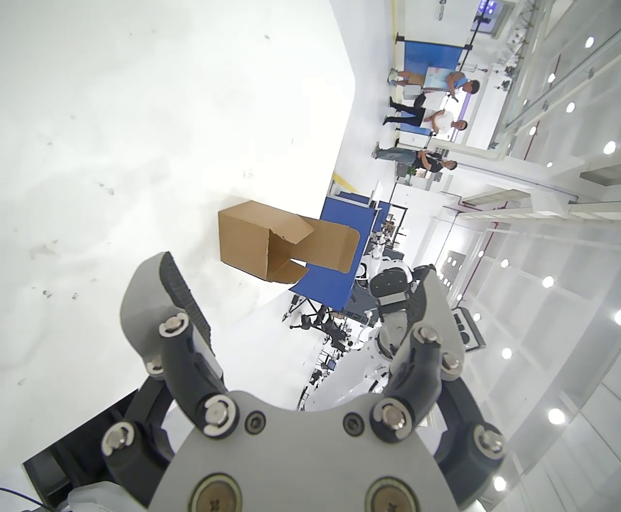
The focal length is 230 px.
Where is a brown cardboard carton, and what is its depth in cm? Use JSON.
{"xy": [259, 237], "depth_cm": 29.9}
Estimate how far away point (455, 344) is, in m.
0.086
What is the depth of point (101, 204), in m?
0.178
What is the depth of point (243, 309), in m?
0.467
